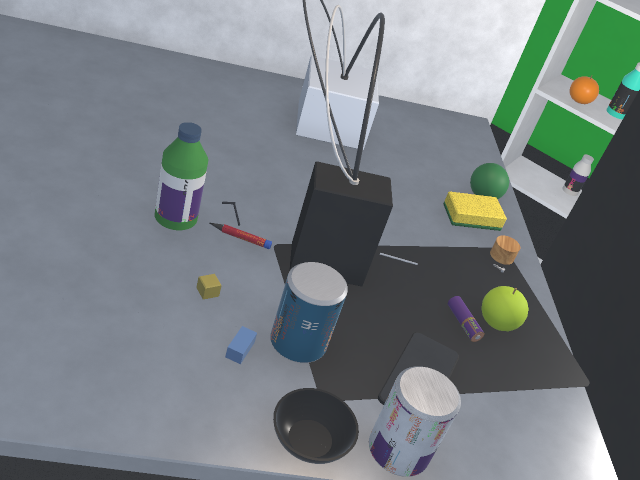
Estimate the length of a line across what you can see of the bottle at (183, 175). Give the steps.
Actual size ≈ 6.1 cm
Endpoints: (160, 172), (204, 179)
Size in pixels = √((204 − 160)² + (179 − 172)²) = 45 px
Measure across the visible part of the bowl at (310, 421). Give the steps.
Actual size ≈ 9.5 cm
Endpoints: (284, 395), (344, 455)
Size in pixels = √((344 − 284)² + (455 − 395)²) = 85 px
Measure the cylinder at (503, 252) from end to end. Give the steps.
Actual size ≈ 4.5 cm
Endpoints: (499, 262), (511, 238)
Size in pixels = √((511 − 499)² + (262 − 238)²) = 27 px
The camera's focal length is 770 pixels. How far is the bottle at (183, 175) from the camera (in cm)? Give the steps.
Depth = focal length × actual size ÷ size in pixels = 770 × 6.1 ÷ 45 = 104.4 cm
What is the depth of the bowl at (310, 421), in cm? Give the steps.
Depth = focal length × actual size ÷ size in pixels = 770 × 9.5 ÷ 85 = 86.1 cm
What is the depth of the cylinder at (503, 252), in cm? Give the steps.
Depth = focal length × actual size ÷ size in pixels = 770 × 4.5 ÷ 27 = 128.3 cm
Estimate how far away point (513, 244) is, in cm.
122.3
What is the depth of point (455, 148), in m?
1.471
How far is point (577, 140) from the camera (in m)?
3.487
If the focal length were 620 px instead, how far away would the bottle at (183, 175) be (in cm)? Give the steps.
Depth = focal length × actual size ÷ size in pixels = 620 × 6.1 ÷ 45 = 84.0 cm
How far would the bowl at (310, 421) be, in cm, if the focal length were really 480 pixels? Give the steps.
Depth = focal length × actual size ÷ size in pixels = 480 × 9.5 ÷ 85 = 53.6 cm
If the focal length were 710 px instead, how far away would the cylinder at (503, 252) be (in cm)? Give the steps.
Depth = focal length × actual size ÷ size in pixels = 710 × 4.5 ÷ 27 = 118.3 cm
